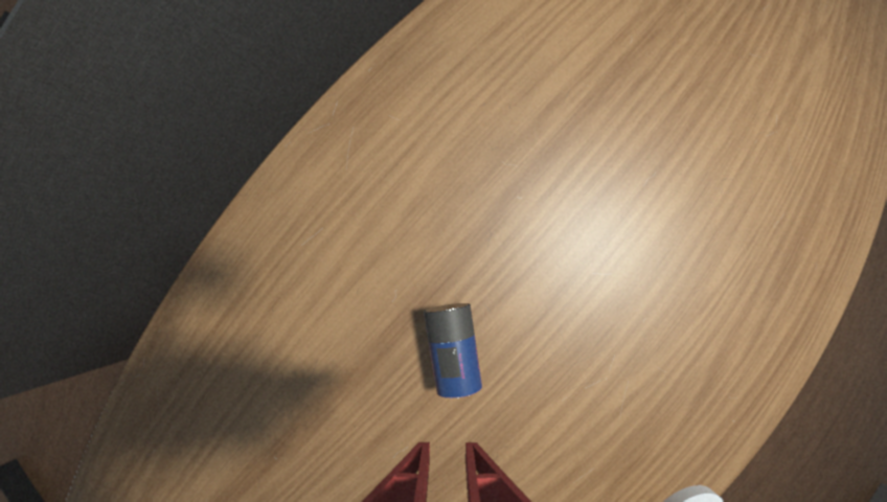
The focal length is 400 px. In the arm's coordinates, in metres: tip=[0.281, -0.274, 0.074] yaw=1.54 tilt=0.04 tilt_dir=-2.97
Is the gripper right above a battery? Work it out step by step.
Battery: at (453, 350)
Spot straight below the gripper: (449, 359)
Offset right in the picture ≈ 0.002 m
Offset up in the picture ≈ 0.006 m
Picture right, in the arm's axes = (cos(yaw), sin(yaw)) = (cos(1.54), sin(1.54)) = (0.031, 1.000)
Picture up, in the arm's axes = (-sin(yaw), cos(yaw)) = (-1.000, 0.031)
Move = offset right · picture right + offset up · picture up = 0.002 · (0.031, 1.000) + 0.006 · (-1.000, 0.031) = (-0.006, 0.002) m
Target = tip + move = (0.281, -0.274) + (-0.006, 0.002) = (0.275, -0.272) m
Length of the move = √((-0.006)² + 0.002²) = 0.006 m
Lined up (within 0.02 m)? 0.006 < 0.02, so yes
